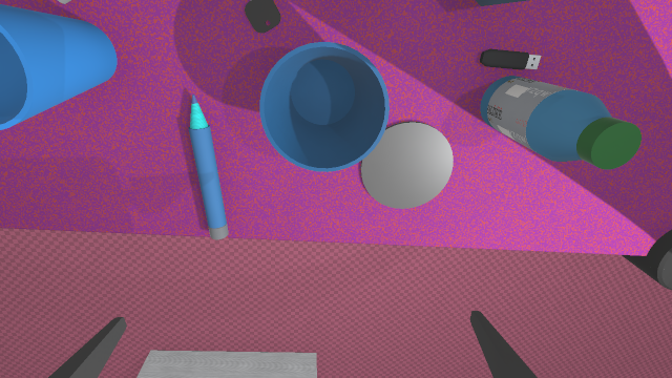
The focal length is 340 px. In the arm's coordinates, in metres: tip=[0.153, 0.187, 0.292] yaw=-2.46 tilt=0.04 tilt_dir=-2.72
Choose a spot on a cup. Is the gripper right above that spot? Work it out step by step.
Cup: pixel (324, 106)
Spot straight below the gripper: (310, 116)
Gap right in the picture ≈ 0.014 m
Gap up in the picture ≈ 0.009 m
Picture right, in the arm's axes = (cos(yaw), sin(yaw)) = (cos(-2.46), sin(-2.46)) = (-0.777, -0.630)
Picture up, in the arm's axes = (-sin(yaw), cos(yaw)) = (0.630, -0.777)
Move = gap right × picture right + gap up × picture up = 0.014 × (-0.777, -0.630) + 0.009 × (0.630, -0.777) = (-0.005, -0.016) m
Goal = tip + move = (0.153, 0.187) + (-0.005, -0.016) = (0.148, 0.171) m
Length of the move = √((-0.005)² + (-0.016)²) = 0.017 m
Lined up (within 0.02 m)? 0.017 < 0.02, so yes
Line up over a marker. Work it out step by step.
Marker: pixel (207, 172)
Spot straight below the gripper: (310, 116)
Gap right in the picture ≈ -0.098 m
Gap up in the picture ≈ -0.048 m
Picture right, in the arm's axes = (cos(yaw), sin(yaw)) = (cos(-2.46), sin(-2.46)) = (-0.777, -0.630)
Picture up, in the arm's axes = (-sin(yaw), cos(yaw)) = (0.630, -0.777)
Move = gap right × picture right + gap up × picture up = -0.098 × (-0.777, -0.630) + (-0.048) × (0.630, -0.777) = (0.046, 0.099) m
Goal = tip + move = (0.153, 0.187) + (0.046, 0.099) = (0.199, 0.286) m
Length of the move = √(0.046² + 0.099²) = 0.109 m
Lined up before the move (within 0.02 m)? 0.109 ≥ 0.02, so no
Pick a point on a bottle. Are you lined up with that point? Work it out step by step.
Bottle: pixel (559, 122)
Spot straight below the gripper: (310, 116)
Gap right in the picture ≈ 0.169 m
Gap up in the picture ≈ 0.018 m
Picture right, in the arm's axes = (cos(yaw), sin(yaw)) = (cos(-2.46), sin(-2.46)) = (-0.777, -0.630)
Picture up, in the arm's axes = (-sin(yaw), cos(yaw)) = (0.630, -0.777)
Move = gap right × picture right + gap up × picture up = 0.169 × (-0.777, -0.630) + 0.018 × (0.630, -0.777) = (-0.120, -0.120) m
Goal = tip + move = (0.153, 0.187) + (-0.120, -0.120) = (0.033, 0.067) m
Length of the move = √((-0.120)² + (-0.120)²) = 0.170 m
Lined up (within 0.02 m)? 0.170 ≥ 0.02, so no
